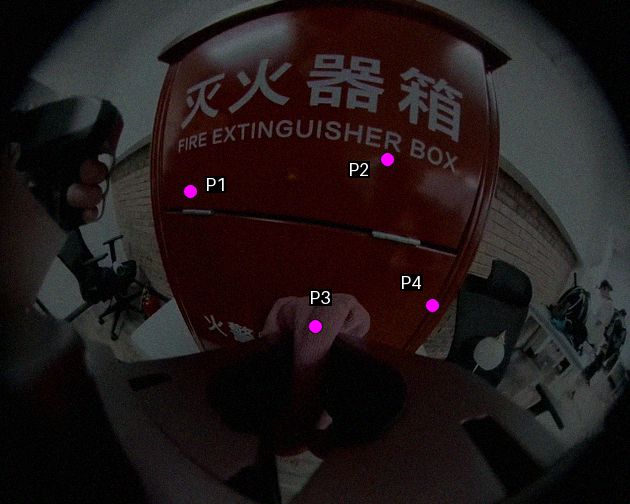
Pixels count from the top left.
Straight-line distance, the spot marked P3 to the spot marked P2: 11.0 centimeters.
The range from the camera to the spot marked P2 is 7.6 centimeters.
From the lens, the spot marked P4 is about 11.2 centimeters away.
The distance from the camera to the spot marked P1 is 10.4 centimeters.
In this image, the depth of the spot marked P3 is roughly 8.5 centimeters.
